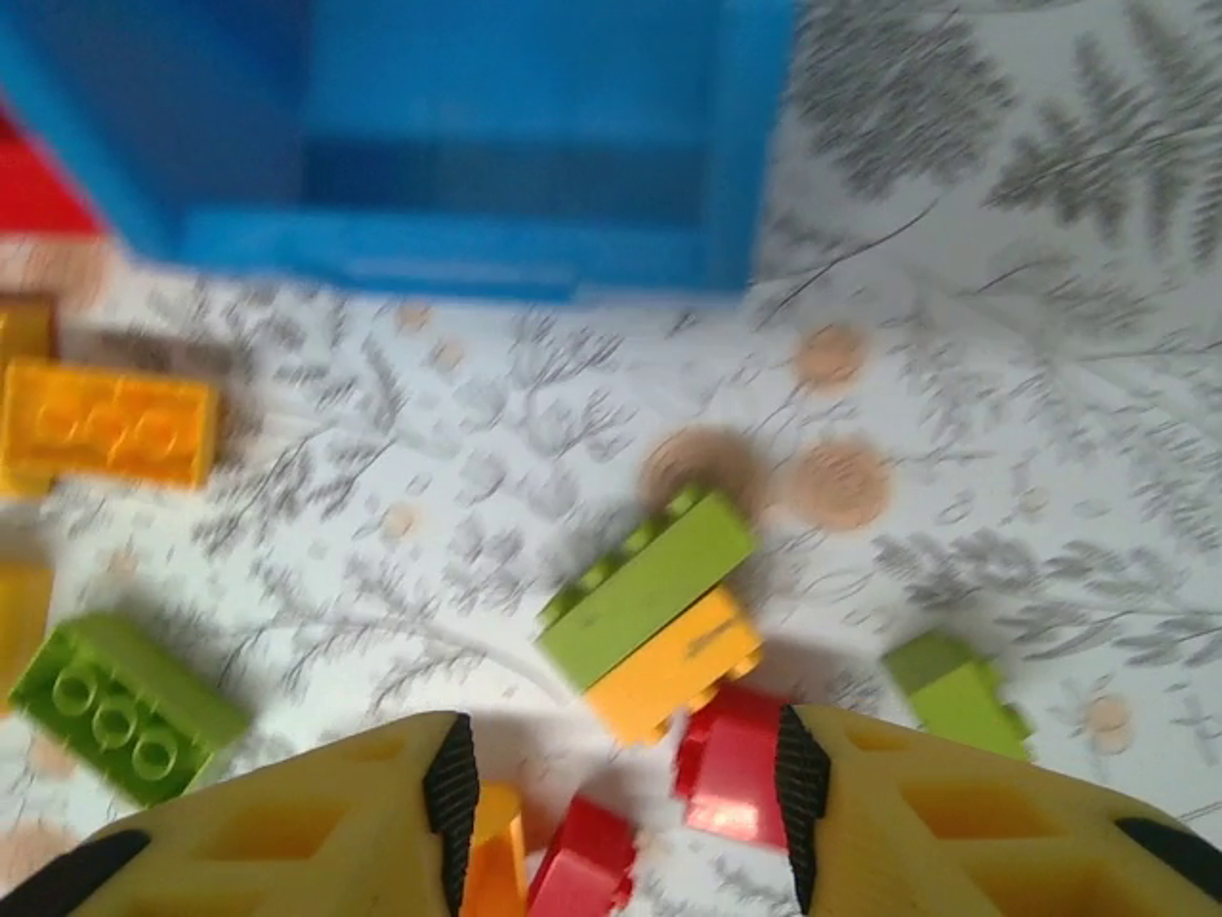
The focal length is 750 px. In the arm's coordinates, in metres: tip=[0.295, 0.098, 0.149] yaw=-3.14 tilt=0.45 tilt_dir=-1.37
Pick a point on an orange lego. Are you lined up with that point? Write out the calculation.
Orange lego: at (711, 644)
Where the gripper would land: (658, 592)
Offset right in the image ≈ 0.014 m
Offset up in the image ≈ -0.014 m
Image right, in the arm's axes = (cos(yaw), sin(yaw)) = (cos(-3.14), sin(-3.14)) = (-1.000, -0.002)
Image up, in the arm's axes = (-sin(yaw), cos(yaw)) = (0.002, -1.000)
Move = offset right × image right + offset up × image up = 0.014 × (-1.000, -0.002) + (-0.014) × (0.002, -1.000) = (-0.014, 0.014) m
Goal = tip + move = (0.295, 0.098) + (-0.014, 0.014) = (0.281, 0.112) m
Distance to move = √((-0.014)² + 0.014²) = 0.01980 m
Lined up (within 0.02 m)? 0.01980 < 0.02, so yes
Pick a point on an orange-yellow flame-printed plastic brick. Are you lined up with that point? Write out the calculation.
Orange-yellow flame-printed plastic brick: at (73, 419)
Where the gripper would land: (658, 592)
Offset right in the image ≈ -0.177 m
Offset up in the image ≈ 0.049 m
Image right, in the arm's axes = (cos(yaw), sin(yaw)) = (cos(-3.14), sin(-3.14)) = (-1.000, -0.002)
Image up, in the arm's axes = (-sin(yaw), cos(yaw)) = (0.002, -1.000)
Move = offset right × image right + offset up × image up = -0.177 × (-1.000, -0.002) + 0.049 × (0.002, -1.000) = (0.177, -0.049) m
Goal = tip + move = (0.295, 0.098) + (0.177, -0.049) = (0.472, 0.049) m
Distance to move = √(0.177² + (-0.049)²) = 0.184 m
Lined up (within 0.02 m)? 0.184 ≥ 0.02, so no
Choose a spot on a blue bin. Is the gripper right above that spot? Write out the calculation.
Blue bin: at (562, 151)
Where the gripper would land: (658, 592)
Offset right in the image ≈ -0.028 m
Offset up in the image ≈ 0.129 m
Image right, in the arm's axes = (cos(yaw), sin(yaw)) = (cos(-3.14), sin(-3.14)) = (-1.000, -0.002)
Image up, in the arm's axes = (-sin(yaw), cos(yaw)) = (0.002, -1.000)
Move = offset right × image right + offset up × image up = -0.028 × (-1.000, -0.002) + 0.129 × (0.002, -1.000) = (0.028, -0.129) m
Goal = tip + move = (0.295, 0.098) + (0.028, -0.129) = (0.323, -0.031) m
Distance to move = √(0.028² + (-0.129)²) = 0.132 m
Lined up (within 0.02 m)? 0.132 ≥ 0.02, so no
